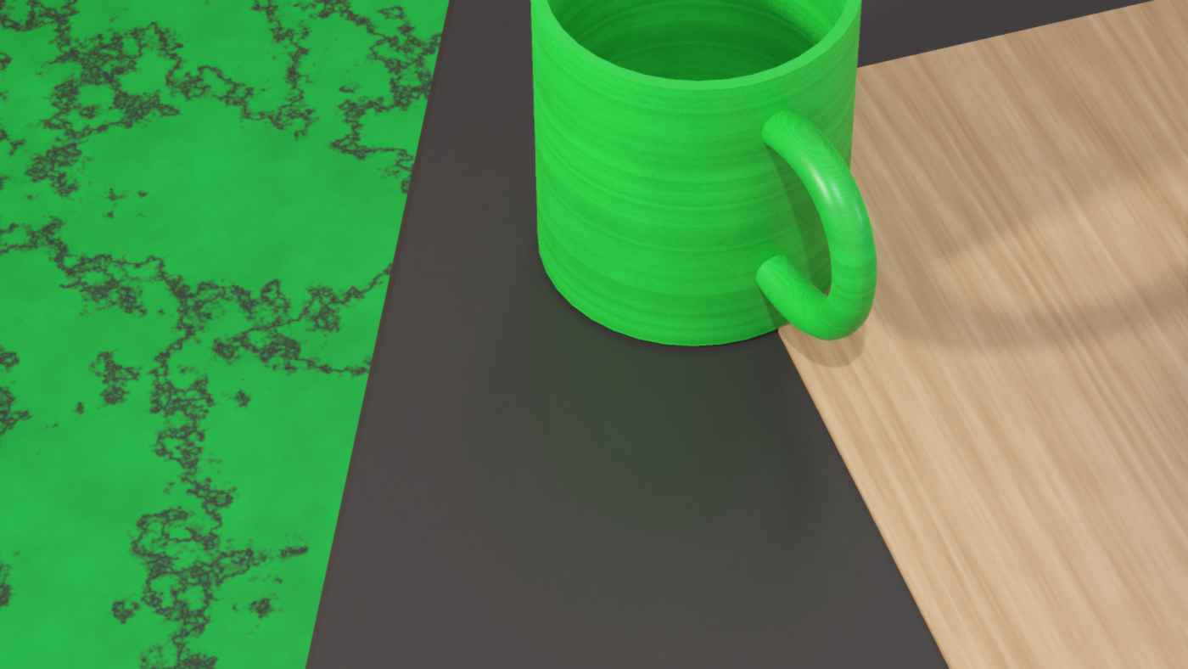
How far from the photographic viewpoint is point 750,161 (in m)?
0.712

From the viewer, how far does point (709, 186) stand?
71.5cm

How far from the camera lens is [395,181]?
2.142 m

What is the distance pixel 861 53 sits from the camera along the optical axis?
2.708 feet

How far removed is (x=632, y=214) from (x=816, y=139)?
5.2 cm

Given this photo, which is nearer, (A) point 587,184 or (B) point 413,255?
(A) point 587,184

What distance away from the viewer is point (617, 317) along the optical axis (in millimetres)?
752

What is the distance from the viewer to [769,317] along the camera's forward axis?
752 mm

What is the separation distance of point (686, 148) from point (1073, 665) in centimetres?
14.0

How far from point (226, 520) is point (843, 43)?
1272mm

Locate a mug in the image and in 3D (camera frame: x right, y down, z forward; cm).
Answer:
(702, 166), at (2.4, -3.7, 71.1)

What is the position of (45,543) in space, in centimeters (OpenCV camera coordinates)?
(-32.9, 12.6, 192.6)

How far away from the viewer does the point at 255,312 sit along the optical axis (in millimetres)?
2058

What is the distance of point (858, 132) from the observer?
31.61 inches

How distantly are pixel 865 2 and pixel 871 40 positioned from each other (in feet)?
0.049

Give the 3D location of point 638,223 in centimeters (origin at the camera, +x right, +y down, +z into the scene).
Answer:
(1.0, -2.5, 72.7)

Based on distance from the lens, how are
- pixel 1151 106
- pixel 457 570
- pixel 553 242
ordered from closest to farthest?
1. pixel 457 570
2. pixel 553 242
3. pixel 1151 106
